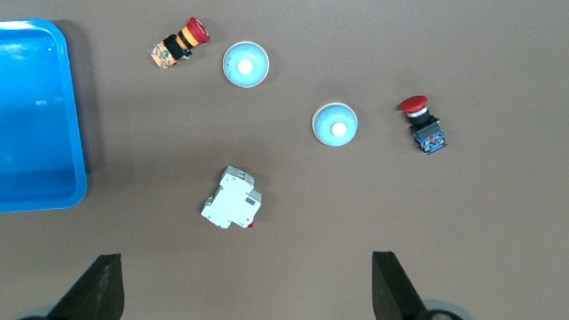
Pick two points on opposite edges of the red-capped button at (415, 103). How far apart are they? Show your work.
Physical size ≈ 3.7 cm
Endpoints: (402, 110), (427, 98)
Size in the image = sqrt((427 - 402)^2 + (110 - 98)^2) = 28 px
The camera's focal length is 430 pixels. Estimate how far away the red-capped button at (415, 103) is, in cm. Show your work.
Distance from the camera = focal length * physical size / size in the image = 430 * 3.7 / 28 = 56.8 cm
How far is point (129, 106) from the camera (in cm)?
60.8
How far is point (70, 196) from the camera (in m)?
0.60
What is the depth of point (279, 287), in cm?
66.2
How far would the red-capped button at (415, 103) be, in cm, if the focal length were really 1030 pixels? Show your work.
Distance from the camera = focal length * physical size / size in the image = 1030 * 3.7 / 28 = 136.1 cm
